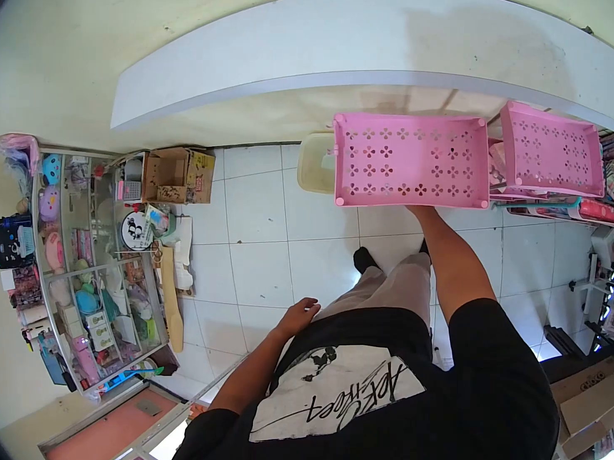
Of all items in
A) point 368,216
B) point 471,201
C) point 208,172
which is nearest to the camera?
point 471,201

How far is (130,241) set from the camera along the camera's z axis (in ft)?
4.840

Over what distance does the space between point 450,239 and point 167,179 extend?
179.1cm

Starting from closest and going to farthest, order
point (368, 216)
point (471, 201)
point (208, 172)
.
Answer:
point (471, 201) < point (368, 216) < point (208, 172)

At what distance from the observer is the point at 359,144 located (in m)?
0.486

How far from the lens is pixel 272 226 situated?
4.733 ft

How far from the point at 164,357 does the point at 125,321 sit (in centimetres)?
59.7

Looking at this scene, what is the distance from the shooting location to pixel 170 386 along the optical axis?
1.765 m

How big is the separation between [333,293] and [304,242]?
1.043 feet

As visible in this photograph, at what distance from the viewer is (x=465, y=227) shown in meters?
1.161

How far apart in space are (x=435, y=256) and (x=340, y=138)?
297mm

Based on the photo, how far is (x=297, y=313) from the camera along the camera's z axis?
2.014ft

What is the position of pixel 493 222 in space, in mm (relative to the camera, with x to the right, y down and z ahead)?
(974, -36, 1091)

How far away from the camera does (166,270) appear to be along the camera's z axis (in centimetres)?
157.7

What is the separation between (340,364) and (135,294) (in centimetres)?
174.6

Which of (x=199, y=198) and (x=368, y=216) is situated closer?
(x=368, y=216)

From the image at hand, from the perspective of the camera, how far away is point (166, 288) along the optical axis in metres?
1.593

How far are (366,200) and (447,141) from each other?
0.208 m

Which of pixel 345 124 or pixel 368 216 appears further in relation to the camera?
pixel 368 216

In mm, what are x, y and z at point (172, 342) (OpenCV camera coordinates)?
(-1083, 890, 1703)

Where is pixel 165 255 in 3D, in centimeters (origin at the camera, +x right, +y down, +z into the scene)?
(-98.8, 18.1, 159.3)

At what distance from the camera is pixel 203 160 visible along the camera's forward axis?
1.416 metres
